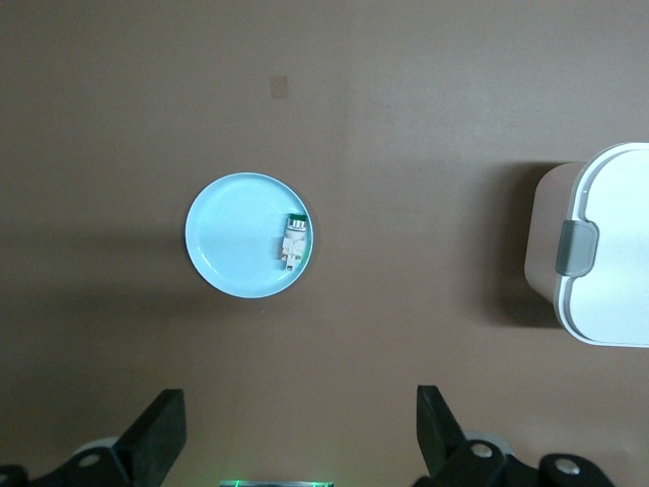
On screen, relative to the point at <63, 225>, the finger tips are lower.
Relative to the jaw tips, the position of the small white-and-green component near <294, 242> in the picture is higher.
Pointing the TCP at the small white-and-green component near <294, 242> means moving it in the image up.
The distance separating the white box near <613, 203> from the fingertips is 43.8 cm.
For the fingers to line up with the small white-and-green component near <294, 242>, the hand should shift 3.7 cm to the left.
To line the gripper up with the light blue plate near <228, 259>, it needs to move 13.9 cm to the left.
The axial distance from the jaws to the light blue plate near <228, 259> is 42.8 cm.
